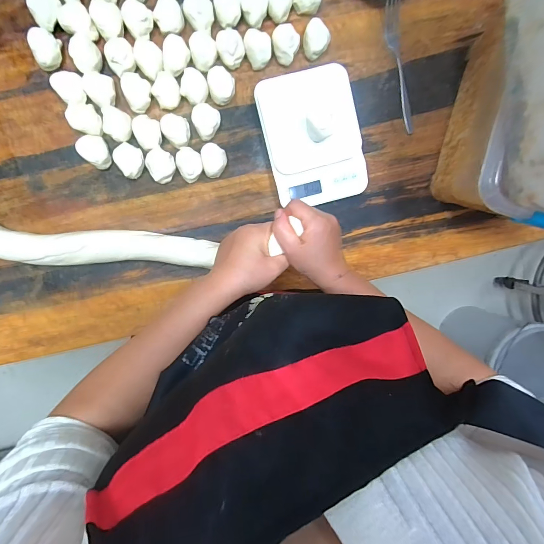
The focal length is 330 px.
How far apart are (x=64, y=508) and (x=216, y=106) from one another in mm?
508

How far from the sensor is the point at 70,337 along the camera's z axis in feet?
1.789

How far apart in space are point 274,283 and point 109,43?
43.9 cm

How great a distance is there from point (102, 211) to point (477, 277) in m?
1.618

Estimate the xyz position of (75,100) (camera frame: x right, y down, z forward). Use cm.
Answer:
(-29.2, -25.5, 46.7)

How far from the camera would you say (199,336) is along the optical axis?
13.44 inches

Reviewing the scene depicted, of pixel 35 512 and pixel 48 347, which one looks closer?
pixel 35 512

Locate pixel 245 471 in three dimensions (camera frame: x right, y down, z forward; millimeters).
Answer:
(-15, 106, 178)

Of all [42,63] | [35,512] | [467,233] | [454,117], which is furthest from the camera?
[467,233]

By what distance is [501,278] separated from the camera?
160.7 cm

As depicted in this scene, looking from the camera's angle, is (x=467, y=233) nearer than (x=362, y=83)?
No

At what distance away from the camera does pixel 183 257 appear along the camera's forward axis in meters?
0.487

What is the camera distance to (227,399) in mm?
211

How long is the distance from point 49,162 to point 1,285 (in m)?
0.217

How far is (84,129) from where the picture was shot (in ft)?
1.563

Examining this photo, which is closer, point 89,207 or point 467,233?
point 89,207

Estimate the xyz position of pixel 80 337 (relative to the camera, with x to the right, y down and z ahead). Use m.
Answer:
(-0.323, 0.109, 0.546)

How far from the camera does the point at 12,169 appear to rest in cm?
49.7

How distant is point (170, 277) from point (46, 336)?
0.767 feet

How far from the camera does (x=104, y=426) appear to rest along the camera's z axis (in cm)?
29.5

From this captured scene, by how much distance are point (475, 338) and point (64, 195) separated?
149.7 cm

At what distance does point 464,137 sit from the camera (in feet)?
1.654

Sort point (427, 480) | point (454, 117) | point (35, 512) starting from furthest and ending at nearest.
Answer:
point (454, 117)
point (35, 512)
point (427, 480)
